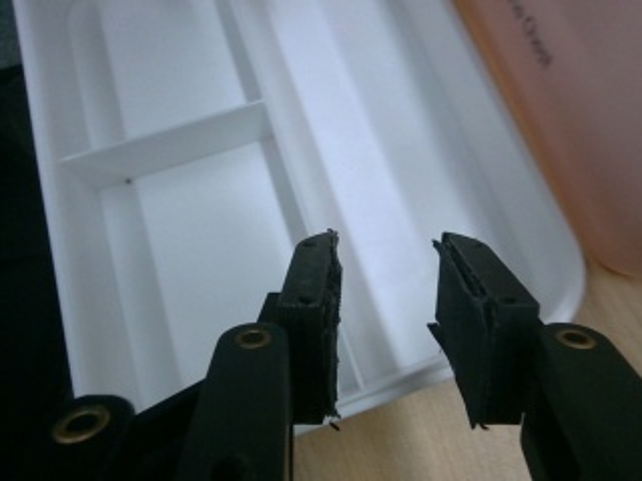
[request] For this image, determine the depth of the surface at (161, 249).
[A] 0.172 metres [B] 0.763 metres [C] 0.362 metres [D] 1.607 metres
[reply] A
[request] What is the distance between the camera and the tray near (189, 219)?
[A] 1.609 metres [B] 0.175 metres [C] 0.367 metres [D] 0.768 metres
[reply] B
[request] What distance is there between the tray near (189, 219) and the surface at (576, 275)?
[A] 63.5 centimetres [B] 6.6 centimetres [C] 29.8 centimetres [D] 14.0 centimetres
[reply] D
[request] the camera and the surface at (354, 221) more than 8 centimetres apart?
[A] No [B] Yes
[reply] B
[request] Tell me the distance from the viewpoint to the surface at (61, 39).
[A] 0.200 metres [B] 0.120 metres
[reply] A
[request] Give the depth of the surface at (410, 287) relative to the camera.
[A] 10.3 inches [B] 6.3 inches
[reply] B
